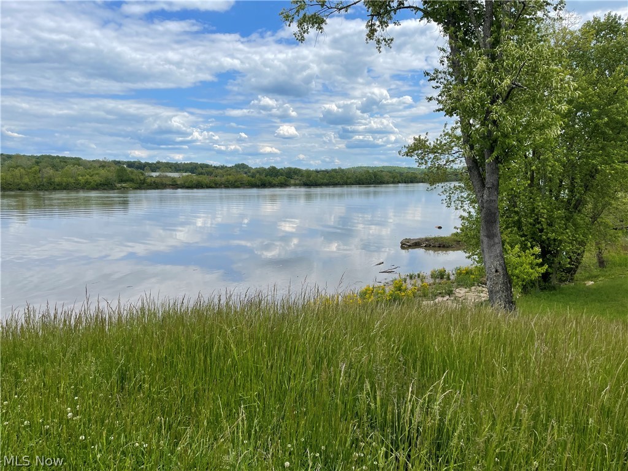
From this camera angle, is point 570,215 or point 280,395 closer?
point 280,395

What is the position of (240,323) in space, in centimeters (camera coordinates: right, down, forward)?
(-80, 96, 414)

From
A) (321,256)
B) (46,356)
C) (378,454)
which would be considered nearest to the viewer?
(378,454)

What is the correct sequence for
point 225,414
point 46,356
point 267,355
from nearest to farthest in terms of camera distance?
1. point 225,414
2. point 267,355
3. point 46,356

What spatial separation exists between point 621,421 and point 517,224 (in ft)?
57.4

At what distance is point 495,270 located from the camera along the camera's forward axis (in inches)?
385

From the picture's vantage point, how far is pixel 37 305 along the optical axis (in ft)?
49.9

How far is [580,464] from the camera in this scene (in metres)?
2.14

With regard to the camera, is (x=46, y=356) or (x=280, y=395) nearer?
(x=280, y=395)

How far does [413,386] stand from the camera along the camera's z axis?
2969 mm

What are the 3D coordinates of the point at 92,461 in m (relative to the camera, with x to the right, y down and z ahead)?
(-1.33, 1.36, 2.29)

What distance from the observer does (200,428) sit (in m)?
2.46

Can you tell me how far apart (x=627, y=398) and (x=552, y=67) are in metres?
6.70

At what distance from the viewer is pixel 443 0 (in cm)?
889

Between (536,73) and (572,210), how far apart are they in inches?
521

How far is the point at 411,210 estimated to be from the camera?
69.8 m

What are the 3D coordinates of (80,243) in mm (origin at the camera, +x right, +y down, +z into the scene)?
(-18193, 645, 29672)

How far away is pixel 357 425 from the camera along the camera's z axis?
106 inches

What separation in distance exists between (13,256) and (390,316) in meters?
27.6

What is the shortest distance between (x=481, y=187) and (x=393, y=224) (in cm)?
3823

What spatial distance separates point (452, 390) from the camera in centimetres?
280

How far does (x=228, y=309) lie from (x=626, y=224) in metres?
22.1

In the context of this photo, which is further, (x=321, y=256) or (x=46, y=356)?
(x=321, y=256)
